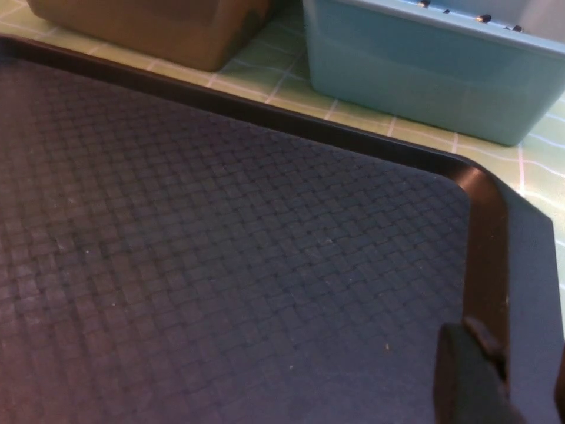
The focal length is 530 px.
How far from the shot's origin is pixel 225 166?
32.1 centimetres

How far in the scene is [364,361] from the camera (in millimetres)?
224

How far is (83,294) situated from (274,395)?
0.096 metres

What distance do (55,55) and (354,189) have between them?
225 mm

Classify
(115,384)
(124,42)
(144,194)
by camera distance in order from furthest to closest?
1. (124,42)
2. (144,194)
3. (115,384)

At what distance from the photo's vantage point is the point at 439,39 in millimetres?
319

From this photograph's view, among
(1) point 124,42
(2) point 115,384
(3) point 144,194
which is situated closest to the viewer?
(2) point 115,384

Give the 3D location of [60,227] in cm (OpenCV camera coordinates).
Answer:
(-10.8, 0.8, 27.1)

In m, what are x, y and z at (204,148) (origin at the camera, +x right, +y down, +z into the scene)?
(-0.047, -0.039, 0.332)

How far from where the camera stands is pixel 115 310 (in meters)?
0.235

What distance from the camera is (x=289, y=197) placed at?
0.990 ft

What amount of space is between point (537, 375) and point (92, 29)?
1.249 ft

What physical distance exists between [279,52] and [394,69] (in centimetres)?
12.6

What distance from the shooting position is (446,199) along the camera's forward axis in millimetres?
308

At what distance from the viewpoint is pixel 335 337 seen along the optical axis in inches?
9.14

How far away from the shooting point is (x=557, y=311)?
22.0 centimetres

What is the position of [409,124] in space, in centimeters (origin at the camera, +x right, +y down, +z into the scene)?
(9.0, -6.2, 37.5)

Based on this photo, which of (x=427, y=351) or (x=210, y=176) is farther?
(x=210, y=176)

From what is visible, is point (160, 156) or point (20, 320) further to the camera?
point (160, 156)

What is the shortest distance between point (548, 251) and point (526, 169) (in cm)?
11.6

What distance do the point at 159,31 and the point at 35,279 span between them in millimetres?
217

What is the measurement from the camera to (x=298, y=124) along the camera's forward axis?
347mm

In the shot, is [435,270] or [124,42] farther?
[124,42]
